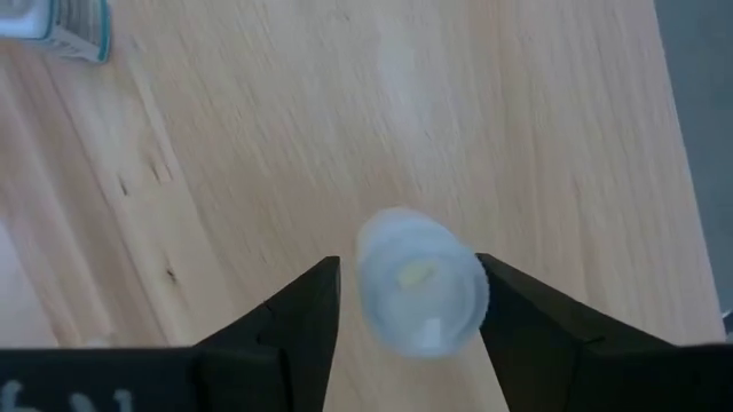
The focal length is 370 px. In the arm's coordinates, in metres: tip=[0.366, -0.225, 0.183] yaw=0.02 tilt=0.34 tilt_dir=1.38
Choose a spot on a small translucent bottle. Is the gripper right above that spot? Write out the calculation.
Small translucent bottle: pixel (424, 285)
Where the gripper would land: (406, 271)
Offset right in the image ≈ 0.003 m
Offset up in the image ≈ -0.001 m
Image right, in the arm's axes = (cos(yaw), sin(yaw)) = (cos(0.02), sin(0.02)) = (1.000, 0.020)
Image up, in the arm's axes = (-sin(yaw), cos(yaw)) = (-0.020, 1.000)
Move = offset right × image right + offset up × image up = 0.003 × (1.000, 0.020) + (-0.001) × (-0.020, 1.000) = (0.003, -0.001) m
Goal = tip + move = (0.366, -0.225) + (0.003, -0.001) = (0.369, -0.226) m
Length of the move = √(0.003² + (-0.001)²) = 0.003 m
Lined up (within 0.02 m)? 0.003 < 0.02, so yes
